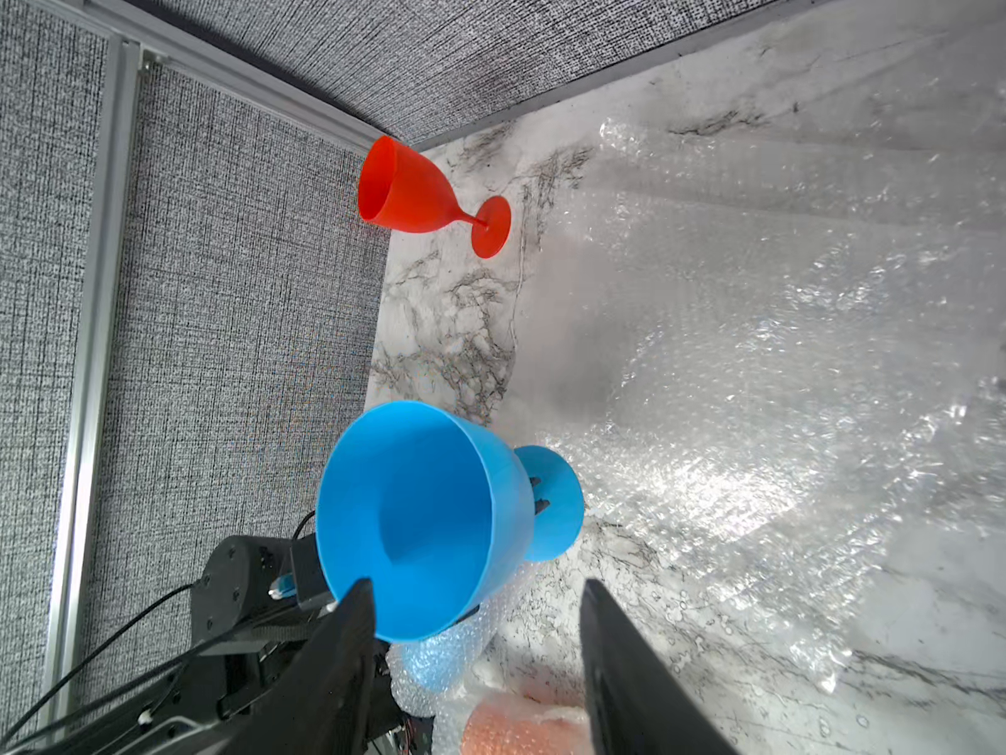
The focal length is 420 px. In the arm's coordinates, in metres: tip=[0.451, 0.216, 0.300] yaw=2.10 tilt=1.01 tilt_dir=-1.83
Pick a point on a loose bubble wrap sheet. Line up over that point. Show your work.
Loose bubble wrap sheet: at (803, 392)
Spot straight below the gripper: (800, 507)
Gap right in the image ≈ 0.011 m
Gap up in the image ≈ 0.071 m
Image right, in the arm's axes = (cos(yaw), sin(yaw)) = (cos(2.10), sin(2.10)) = (-0.505, 0.863)
Image up, in the arm's axes = (-sin(yaw), cos(yaw)) = (-0.863, -0.505)
Move = gap right * image right + gap up * image up = 0.011 * (-0.505, 0.863) + 0.071 * (-0.863, -0.505) = (-0.067, -0.026) m
Goal = tip + move = (0.451, 0.216) + (-0.067, -0.026) = (0.384, 0.190) m
Distance to move = sqrt((-0.067)^2 + (-0.026)^2) = 0.072 m
Lined up already (within 0.02 m)? 0.072 >= 0.02, so no
